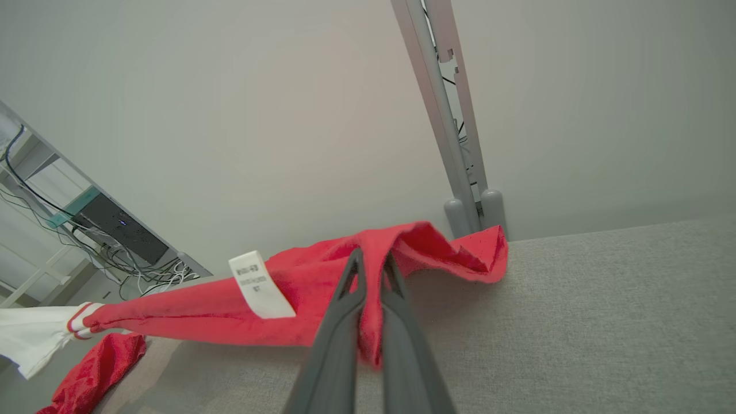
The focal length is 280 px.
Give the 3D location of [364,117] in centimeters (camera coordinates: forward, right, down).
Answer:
(40.8, -0.6, -16.1)

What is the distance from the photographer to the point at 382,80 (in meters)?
0.367

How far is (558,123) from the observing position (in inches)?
14.18

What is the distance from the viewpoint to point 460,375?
0.216 metres

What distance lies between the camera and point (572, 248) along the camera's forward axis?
265mm

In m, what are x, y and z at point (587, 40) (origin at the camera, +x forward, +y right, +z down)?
(0.295, 0.235, -0.204)

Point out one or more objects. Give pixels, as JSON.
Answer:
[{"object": "printed label", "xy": [261, 285]}]

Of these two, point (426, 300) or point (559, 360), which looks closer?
point (559, 360)

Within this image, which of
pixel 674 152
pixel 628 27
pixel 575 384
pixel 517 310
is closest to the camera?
pixel 575 384

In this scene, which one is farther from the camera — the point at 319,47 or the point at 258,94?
the point at 258,94

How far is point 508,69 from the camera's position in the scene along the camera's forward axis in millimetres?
332

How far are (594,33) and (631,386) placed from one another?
0.338 metres

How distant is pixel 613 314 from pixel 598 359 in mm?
40

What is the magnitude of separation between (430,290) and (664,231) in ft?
0.691

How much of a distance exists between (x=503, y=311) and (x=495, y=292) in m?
0.021

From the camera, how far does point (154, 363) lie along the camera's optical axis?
1.253 feet

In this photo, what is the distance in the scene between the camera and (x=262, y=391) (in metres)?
0.280

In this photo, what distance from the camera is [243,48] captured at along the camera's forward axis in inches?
14.63
